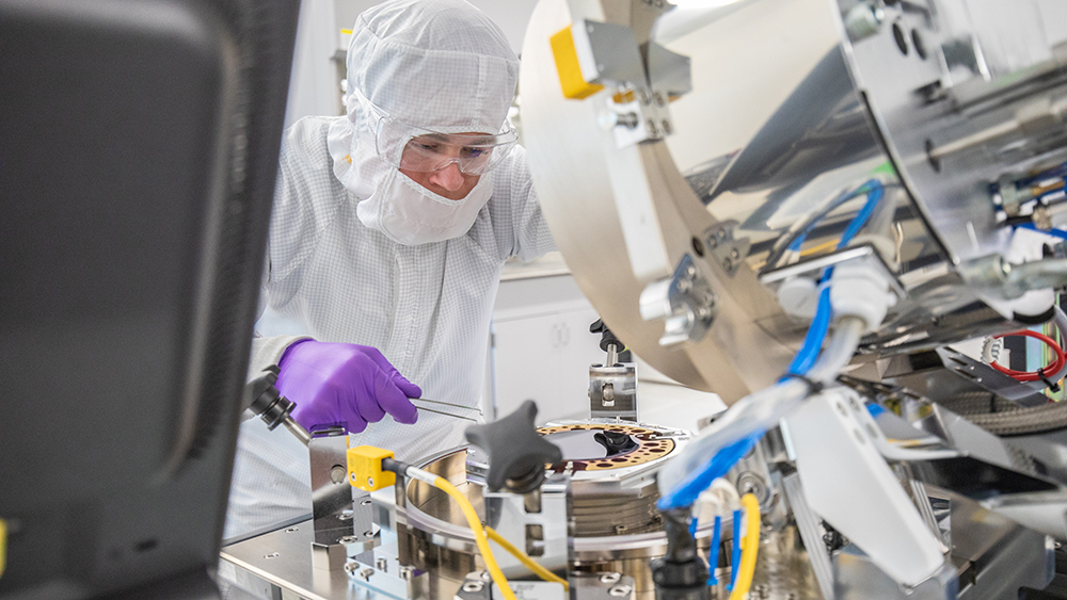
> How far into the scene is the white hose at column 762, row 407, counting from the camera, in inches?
33.5 inches
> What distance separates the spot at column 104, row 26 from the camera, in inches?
23.3 inches
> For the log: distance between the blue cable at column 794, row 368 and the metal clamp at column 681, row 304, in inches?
4.6 inches
